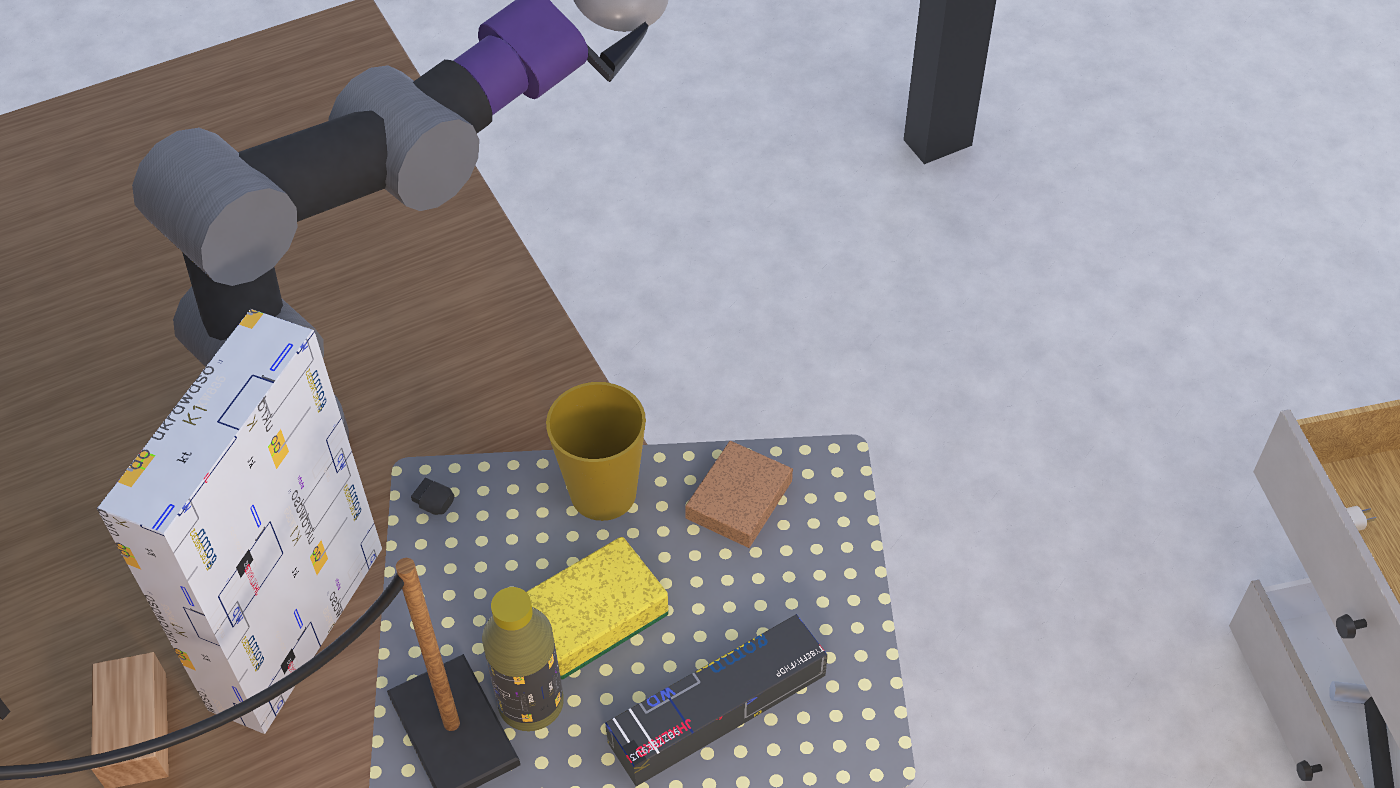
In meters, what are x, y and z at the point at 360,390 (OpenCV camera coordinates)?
(-0.321, -0.003, 1.546)

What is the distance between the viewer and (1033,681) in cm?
233.4

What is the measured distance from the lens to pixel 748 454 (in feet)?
4.82

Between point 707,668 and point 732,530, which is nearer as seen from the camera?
point 707,668

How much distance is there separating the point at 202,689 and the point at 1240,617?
1554 millimetres

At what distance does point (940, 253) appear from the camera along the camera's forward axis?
283.5 cm

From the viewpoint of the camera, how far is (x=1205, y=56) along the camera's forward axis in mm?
3136

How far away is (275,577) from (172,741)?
0.556 feet

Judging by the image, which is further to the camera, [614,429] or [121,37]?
[121,37]

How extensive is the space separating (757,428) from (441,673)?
4.621 ft

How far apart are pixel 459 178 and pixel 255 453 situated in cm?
32.6

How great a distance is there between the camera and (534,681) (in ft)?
4.16

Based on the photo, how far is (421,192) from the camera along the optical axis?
135.4 centimetres

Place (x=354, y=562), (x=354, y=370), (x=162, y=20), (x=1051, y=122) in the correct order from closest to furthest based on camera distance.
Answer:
1. (x=354, y=562)
2. (x=354, y=370)
3. (x=1051, y=122)
4. (x=162, y=20)

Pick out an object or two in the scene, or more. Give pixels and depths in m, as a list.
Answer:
- sponge [599, 604]: 1.361 m
- bottle [522, 662]: 1.242 m

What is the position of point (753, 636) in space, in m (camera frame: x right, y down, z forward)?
(0.045, 0.205, 1.381)

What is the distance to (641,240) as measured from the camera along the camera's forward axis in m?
2.86

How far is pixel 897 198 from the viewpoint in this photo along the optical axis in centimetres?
291.7
